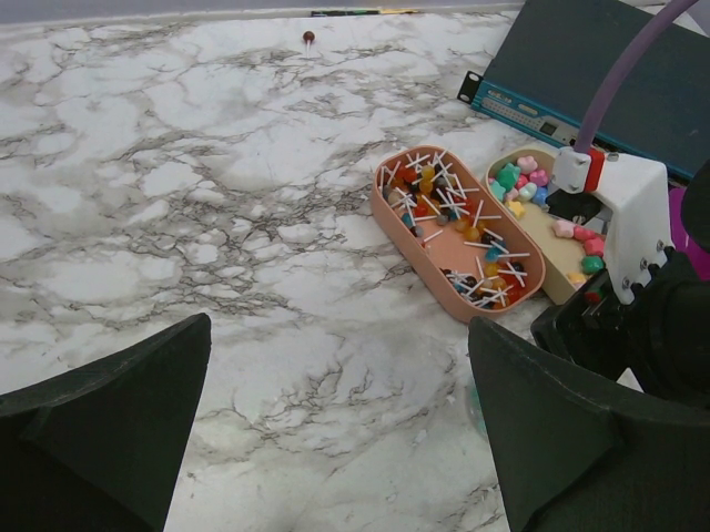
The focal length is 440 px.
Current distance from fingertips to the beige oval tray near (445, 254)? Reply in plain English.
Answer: About 310 mm from the beige oval tray near (445, 254).
